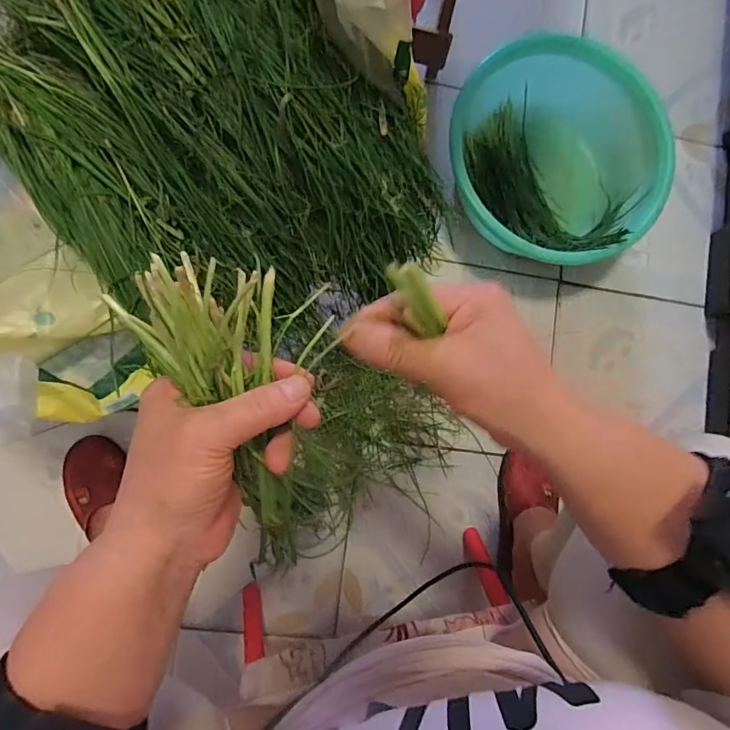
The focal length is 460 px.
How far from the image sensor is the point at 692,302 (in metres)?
0.770

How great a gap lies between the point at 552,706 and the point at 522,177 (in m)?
0.734

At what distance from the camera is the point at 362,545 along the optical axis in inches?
27.04

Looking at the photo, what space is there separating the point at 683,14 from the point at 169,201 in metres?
0.950

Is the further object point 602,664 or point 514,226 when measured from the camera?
point 514,226

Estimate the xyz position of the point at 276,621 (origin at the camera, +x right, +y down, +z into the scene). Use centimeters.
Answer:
(-12.9, 37.3, 66.1)

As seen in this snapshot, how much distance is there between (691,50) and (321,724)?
110.3 cm

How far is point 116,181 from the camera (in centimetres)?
40.1

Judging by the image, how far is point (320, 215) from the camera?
0.443 m

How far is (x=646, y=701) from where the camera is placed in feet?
0.695

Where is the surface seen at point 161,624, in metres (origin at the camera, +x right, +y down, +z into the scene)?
(-0.096, 0.122, 0.215)

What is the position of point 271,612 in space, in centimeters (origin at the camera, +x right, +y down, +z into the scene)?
(-13.6, 36.2, 66.3)

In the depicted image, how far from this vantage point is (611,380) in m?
0.743

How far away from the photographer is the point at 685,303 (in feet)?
2.481

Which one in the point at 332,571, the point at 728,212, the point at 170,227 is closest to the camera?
the point at 170,227

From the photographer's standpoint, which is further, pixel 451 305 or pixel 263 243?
pixel 263 243

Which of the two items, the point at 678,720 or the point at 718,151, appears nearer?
the point at 678,720

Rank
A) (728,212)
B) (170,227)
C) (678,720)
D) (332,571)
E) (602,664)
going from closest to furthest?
(678,720), (602,664), (170,227), (332,571), (728,212)

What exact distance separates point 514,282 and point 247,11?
52.6 centimetres

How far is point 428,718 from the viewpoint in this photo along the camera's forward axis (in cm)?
22.4

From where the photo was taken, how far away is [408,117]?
0.447 metres

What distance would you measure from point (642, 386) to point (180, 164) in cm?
73.9

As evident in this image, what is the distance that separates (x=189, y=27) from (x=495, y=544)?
2.375ft
